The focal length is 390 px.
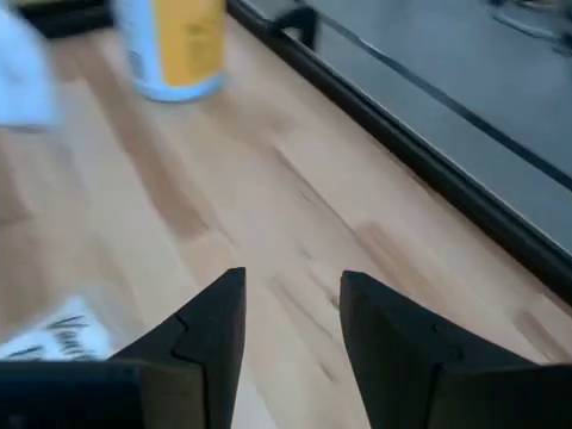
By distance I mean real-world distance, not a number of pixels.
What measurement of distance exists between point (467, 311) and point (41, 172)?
0.371m

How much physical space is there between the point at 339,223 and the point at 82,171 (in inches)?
9.19

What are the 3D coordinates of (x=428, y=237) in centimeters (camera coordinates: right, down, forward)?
(11.5, 1.9, 32.6)

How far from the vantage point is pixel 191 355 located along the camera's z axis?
5.9 centimetres

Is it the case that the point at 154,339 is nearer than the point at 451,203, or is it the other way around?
the point at 154,339

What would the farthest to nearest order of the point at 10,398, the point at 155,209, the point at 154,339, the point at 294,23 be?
1. the point at 294,23
2. the point at 155,209
3. the point at 154,339
4. the point at 10,398

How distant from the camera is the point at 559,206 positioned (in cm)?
163.5

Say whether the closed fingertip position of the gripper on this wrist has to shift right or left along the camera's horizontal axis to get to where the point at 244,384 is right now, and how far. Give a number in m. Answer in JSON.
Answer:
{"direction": "left", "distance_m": 0.028}

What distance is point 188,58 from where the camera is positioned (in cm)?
38.2

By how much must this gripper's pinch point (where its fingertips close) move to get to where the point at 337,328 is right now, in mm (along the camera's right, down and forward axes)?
(33, 59, 159)

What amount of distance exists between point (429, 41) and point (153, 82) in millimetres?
2504

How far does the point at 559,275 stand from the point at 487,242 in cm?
5.2

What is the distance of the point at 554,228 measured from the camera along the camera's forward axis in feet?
5.097

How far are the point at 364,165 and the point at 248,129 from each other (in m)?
0.121

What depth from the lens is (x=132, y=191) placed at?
1.083ft

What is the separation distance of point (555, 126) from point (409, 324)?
235.5 cm

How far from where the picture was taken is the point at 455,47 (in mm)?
2453

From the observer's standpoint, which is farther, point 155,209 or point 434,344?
point 155,209

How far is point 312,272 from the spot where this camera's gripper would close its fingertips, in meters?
0.188

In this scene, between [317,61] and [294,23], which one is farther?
[294,23]

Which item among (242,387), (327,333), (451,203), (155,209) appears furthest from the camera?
(451,203)

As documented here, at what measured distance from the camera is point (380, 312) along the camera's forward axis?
0.259 feet

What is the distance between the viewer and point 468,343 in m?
0.067

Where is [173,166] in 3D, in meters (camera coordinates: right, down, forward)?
(-0.105, -0.045, 0.354)

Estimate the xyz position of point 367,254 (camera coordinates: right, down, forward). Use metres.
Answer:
(0.063, 0.031, 0.310)

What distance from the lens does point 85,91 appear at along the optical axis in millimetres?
416

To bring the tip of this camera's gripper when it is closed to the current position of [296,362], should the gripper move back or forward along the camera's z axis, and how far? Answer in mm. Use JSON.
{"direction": "forward", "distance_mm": 141}
